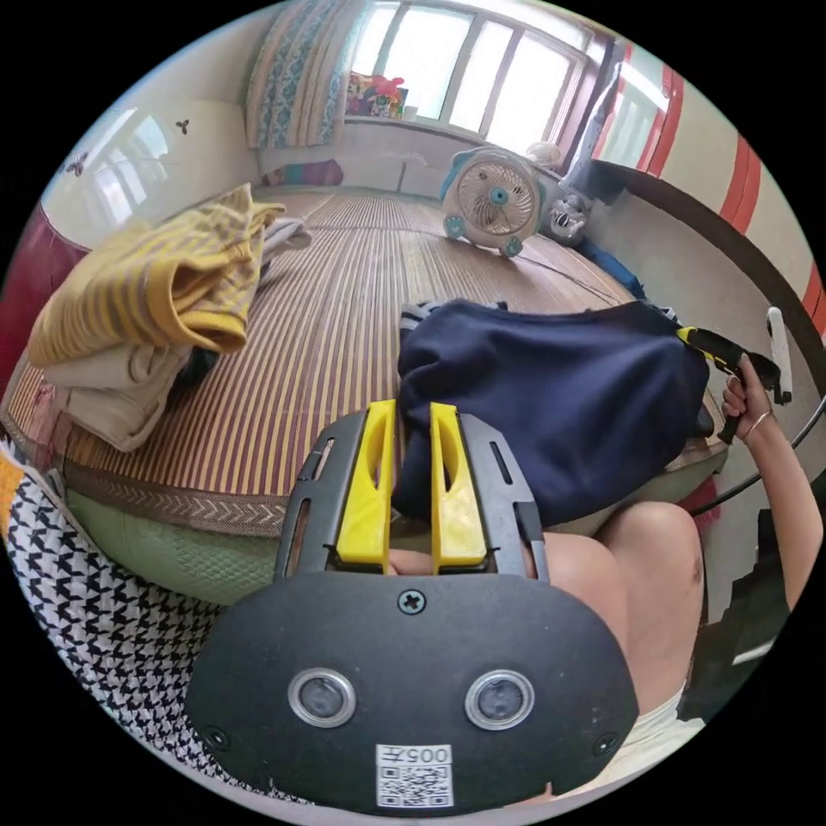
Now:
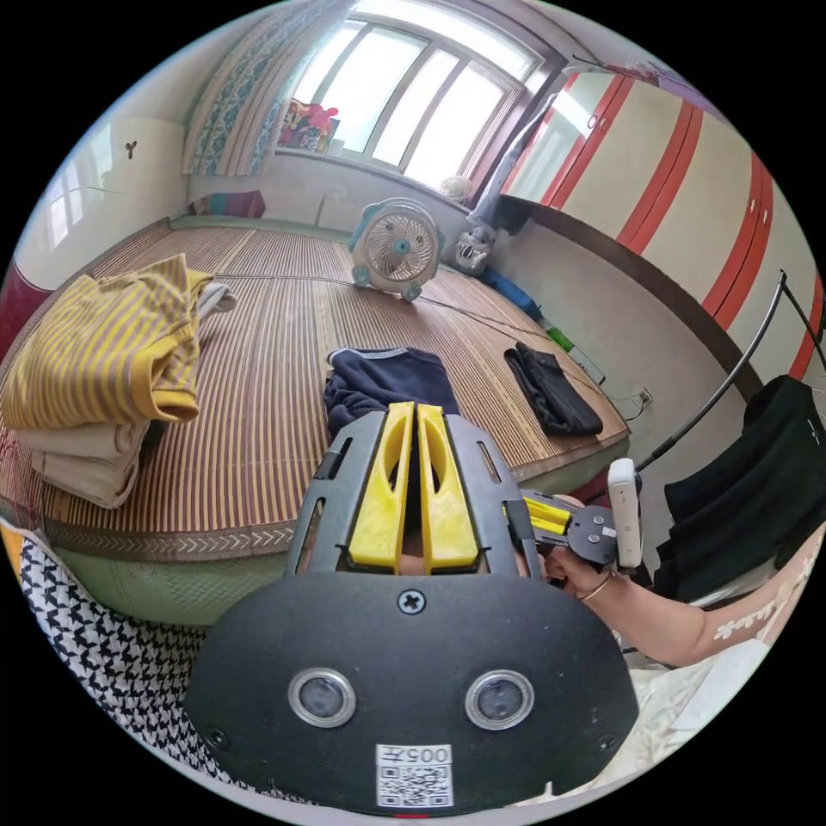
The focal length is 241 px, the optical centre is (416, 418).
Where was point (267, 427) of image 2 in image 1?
[335, 369]
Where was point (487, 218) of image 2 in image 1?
[580, 186]
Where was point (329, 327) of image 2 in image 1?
[420, 270]
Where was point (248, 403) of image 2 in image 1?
[315, 341]
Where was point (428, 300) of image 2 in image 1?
[529, 260]
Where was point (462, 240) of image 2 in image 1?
[556, 207]
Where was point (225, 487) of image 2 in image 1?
[268, 440]
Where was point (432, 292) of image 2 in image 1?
[530, 255]
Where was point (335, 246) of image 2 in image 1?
[422, 207]
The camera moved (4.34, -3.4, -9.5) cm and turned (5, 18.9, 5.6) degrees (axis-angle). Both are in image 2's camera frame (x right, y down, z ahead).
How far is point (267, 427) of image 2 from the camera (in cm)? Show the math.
In image 1: (335, 369)
Lens distortion: too large to triangulate
Depth by eye ≈ 31.8 cm
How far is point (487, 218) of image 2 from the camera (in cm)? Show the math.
In image 1: (580, 186)
Lens distortion: too large to triangulate
Depth by eye ≈ 143.4 cm
